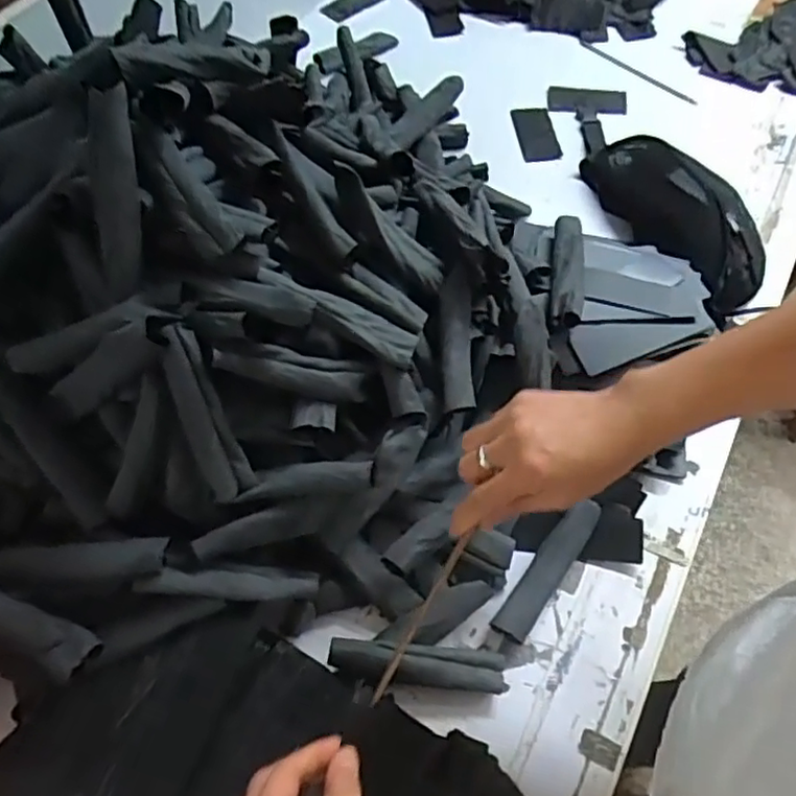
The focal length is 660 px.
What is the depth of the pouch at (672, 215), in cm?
83.2
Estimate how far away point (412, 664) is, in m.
0.558
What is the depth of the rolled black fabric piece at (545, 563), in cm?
62.7
